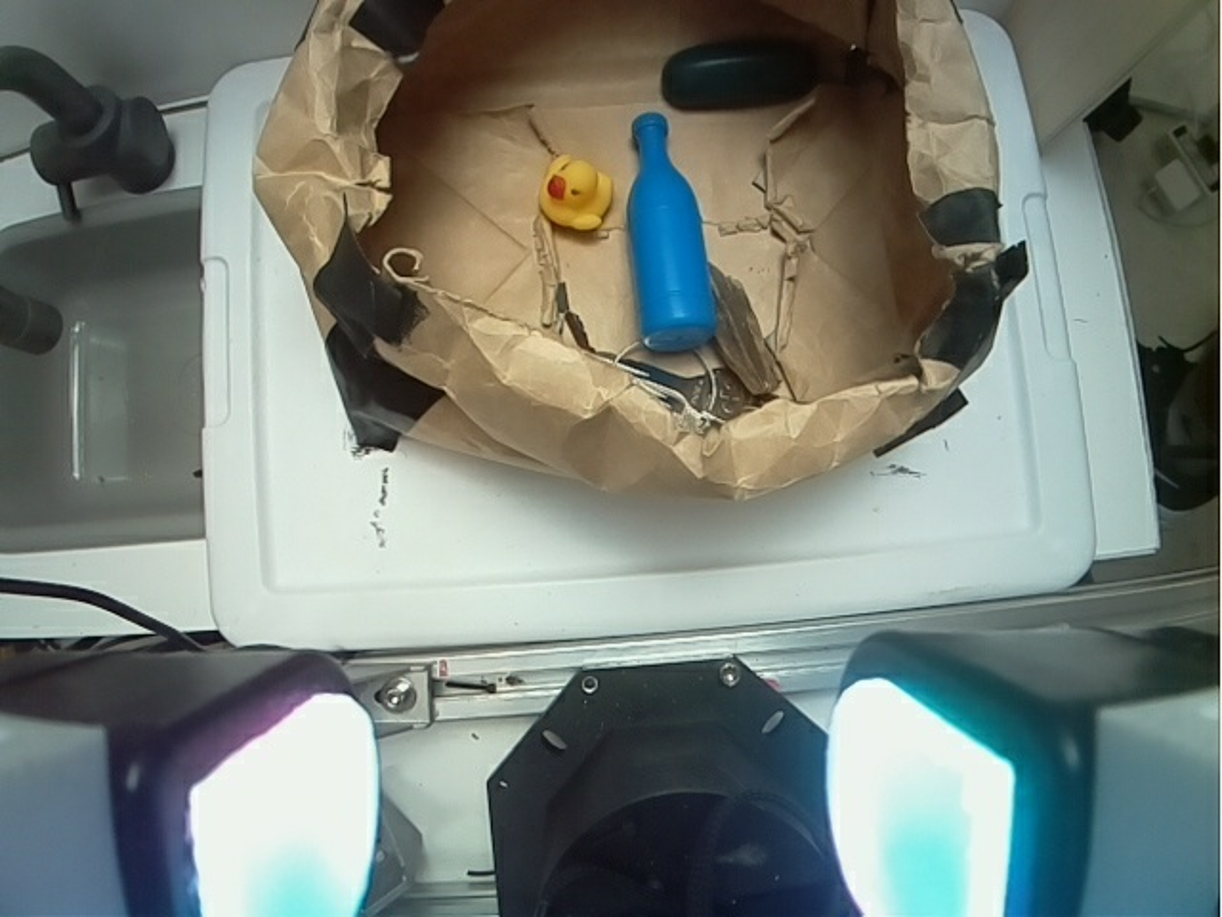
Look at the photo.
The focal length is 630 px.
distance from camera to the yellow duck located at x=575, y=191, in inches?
12.0 inches
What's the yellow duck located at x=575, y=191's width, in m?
0.035 metres
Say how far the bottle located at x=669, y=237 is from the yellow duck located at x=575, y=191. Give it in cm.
5.3 centimetres
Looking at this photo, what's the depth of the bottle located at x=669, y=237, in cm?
29.1 centimetres
